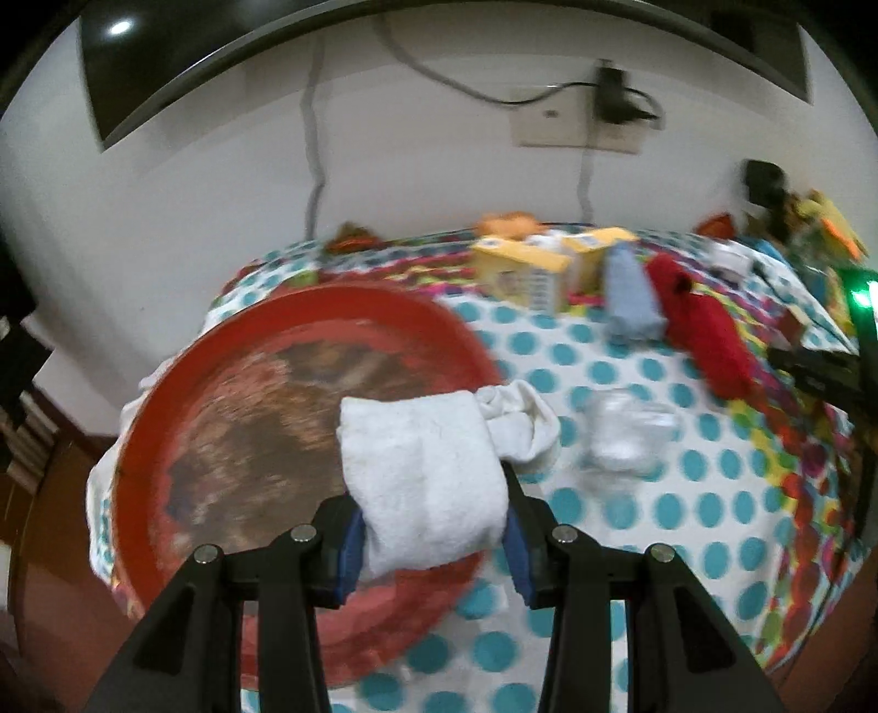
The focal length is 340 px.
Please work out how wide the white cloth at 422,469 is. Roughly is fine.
About 5 cm.
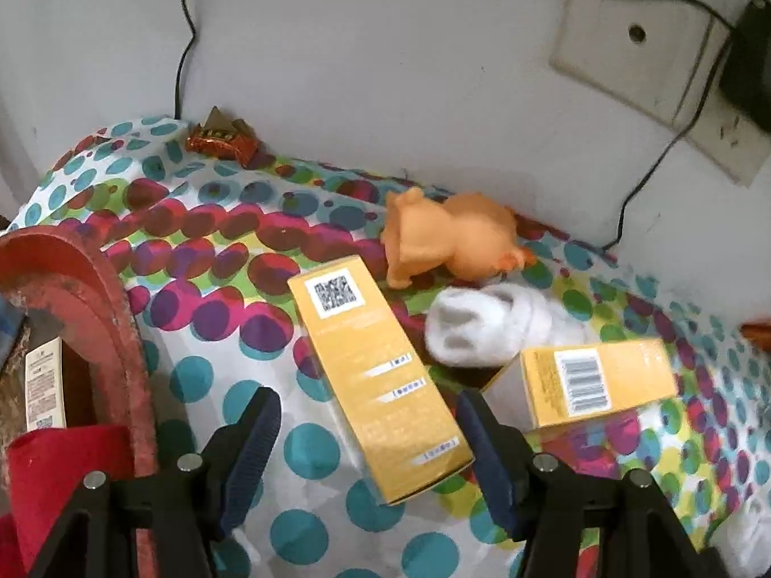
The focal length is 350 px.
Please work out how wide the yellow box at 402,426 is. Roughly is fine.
About 3 cm.
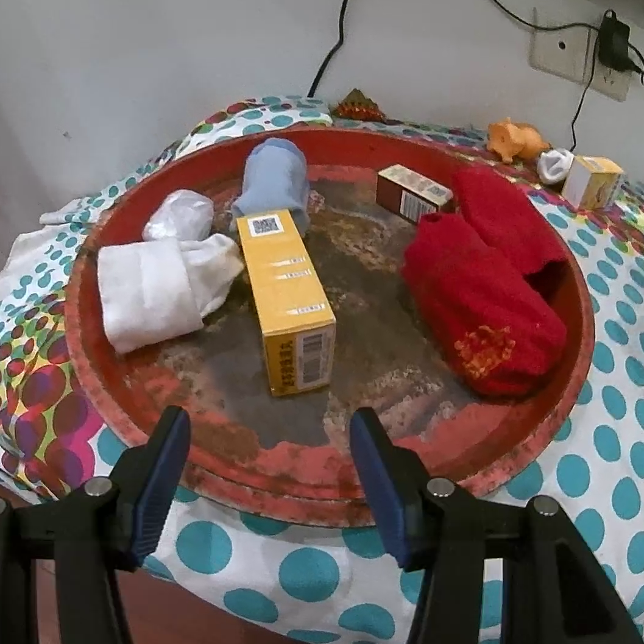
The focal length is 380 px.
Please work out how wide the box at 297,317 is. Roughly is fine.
About 3 cm.
